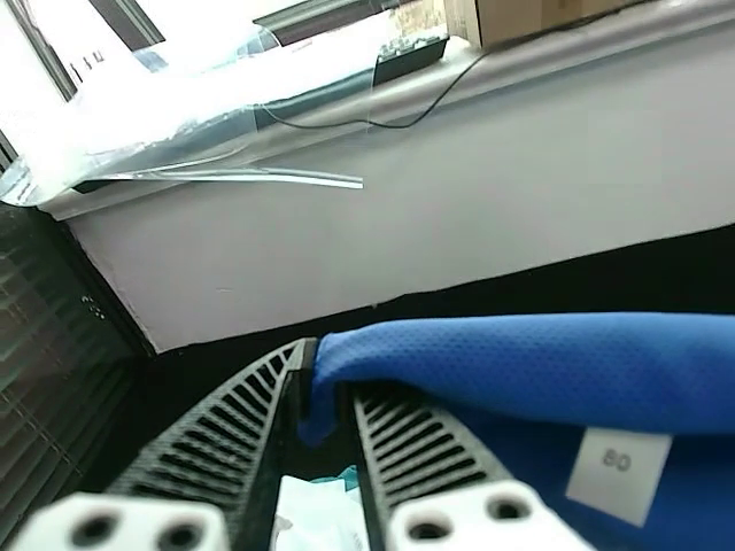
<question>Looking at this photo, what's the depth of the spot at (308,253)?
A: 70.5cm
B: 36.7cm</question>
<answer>A</answer>
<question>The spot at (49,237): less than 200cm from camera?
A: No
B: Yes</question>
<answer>B</answer>
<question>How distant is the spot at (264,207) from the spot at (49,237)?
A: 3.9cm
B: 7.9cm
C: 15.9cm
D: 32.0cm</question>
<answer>D</answer>
